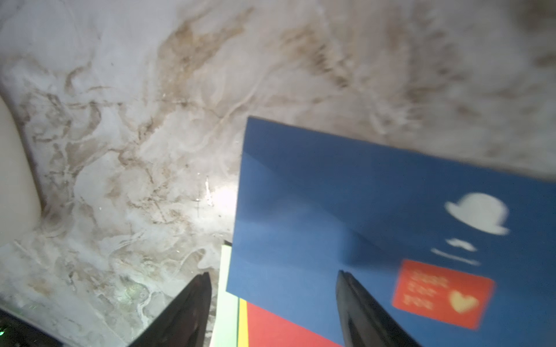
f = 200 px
**Question:** Do we move right or left to line up with the navy envelope @ column 354, row 206?
**Answer:** right

**Question:** fingertips to the navy envelope @ column 354, row 206, forward component along the gripper's pointing direction only (cm)? Leave out the unit.
**Answer:** 1.6

**Question:** Which way, up or down in the wrist camera picture, should the jaws move so they point straight at the navy envelope @ column 354, row 206?
**Answer:** up

